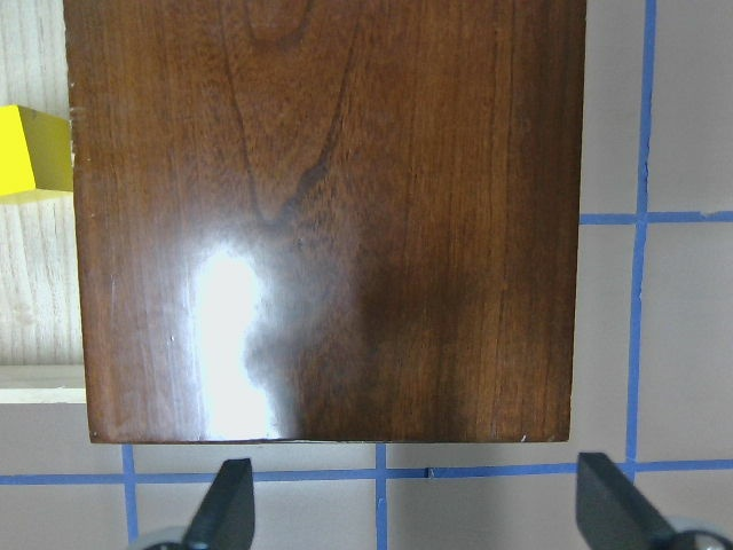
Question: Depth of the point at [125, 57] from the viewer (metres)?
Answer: 0.265

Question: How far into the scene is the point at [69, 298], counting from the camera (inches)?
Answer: 14.5

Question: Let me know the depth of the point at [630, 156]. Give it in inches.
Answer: 19.1

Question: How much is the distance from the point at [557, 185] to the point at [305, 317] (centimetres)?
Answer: 14.8

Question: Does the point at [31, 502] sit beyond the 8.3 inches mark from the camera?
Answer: Yes

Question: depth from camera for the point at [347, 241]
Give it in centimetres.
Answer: 27.6

